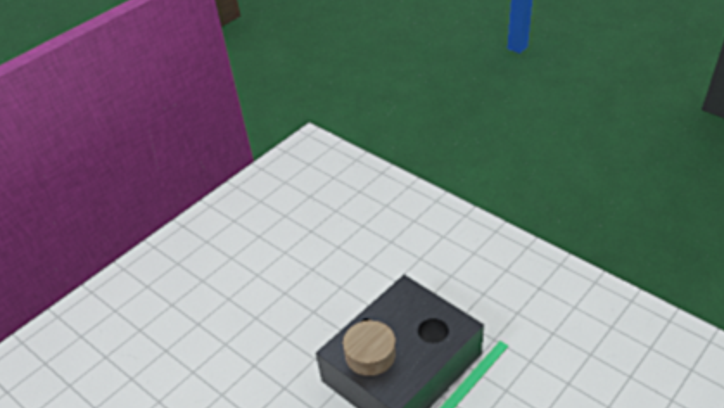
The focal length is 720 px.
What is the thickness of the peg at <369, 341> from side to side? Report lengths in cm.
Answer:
4.6
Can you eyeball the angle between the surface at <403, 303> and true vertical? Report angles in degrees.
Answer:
90
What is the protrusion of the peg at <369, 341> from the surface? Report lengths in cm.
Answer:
2.0
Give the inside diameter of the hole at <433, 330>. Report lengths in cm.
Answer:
3.0
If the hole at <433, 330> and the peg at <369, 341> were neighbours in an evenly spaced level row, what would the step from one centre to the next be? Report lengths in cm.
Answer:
6.3
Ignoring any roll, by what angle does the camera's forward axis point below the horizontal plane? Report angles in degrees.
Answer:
43
